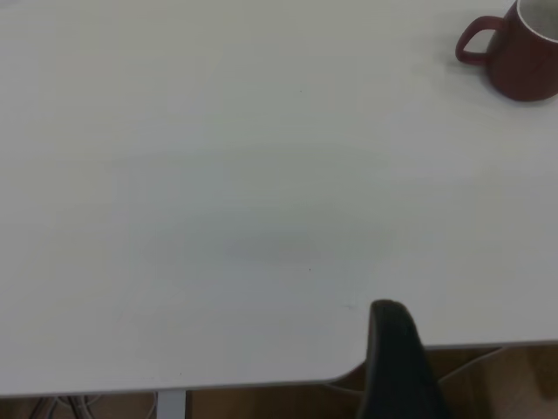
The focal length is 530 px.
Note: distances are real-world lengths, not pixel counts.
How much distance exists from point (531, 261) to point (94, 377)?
0.40 m

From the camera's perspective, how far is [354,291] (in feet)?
1.58

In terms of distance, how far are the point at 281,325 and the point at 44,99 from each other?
34.6cm

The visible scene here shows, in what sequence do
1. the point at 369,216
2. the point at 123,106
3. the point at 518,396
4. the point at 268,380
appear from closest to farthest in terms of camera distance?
1. the point at 268,380
2. the point at 369,216
3. the point at 123,106
4. the point at 518,396

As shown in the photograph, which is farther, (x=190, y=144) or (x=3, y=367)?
(x=190, y=144)

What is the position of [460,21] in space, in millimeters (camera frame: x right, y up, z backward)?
(201, 222, -616)

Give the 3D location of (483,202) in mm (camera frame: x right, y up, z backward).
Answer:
(192, 13, -519)

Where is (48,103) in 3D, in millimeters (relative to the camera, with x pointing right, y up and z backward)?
(-248, 118, -566)

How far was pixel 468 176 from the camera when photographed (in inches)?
20.91

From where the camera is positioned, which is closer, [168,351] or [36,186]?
[168,351]

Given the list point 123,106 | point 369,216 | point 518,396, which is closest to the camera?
point 369,216

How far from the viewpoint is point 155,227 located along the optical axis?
0.51m

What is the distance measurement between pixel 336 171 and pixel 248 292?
15.1cm

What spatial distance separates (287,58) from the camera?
0.59 metres

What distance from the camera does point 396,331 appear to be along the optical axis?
106mm

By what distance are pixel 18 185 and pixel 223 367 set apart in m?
0.27

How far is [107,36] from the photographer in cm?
60.6

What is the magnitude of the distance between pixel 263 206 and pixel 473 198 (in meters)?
0.20

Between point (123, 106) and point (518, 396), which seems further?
point (518, 396)

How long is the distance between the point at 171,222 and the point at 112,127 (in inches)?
5.05

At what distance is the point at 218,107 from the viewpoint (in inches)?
22.25

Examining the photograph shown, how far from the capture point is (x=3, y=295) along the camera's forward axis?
0.48 metres

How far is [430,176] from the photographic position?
53.1 cm
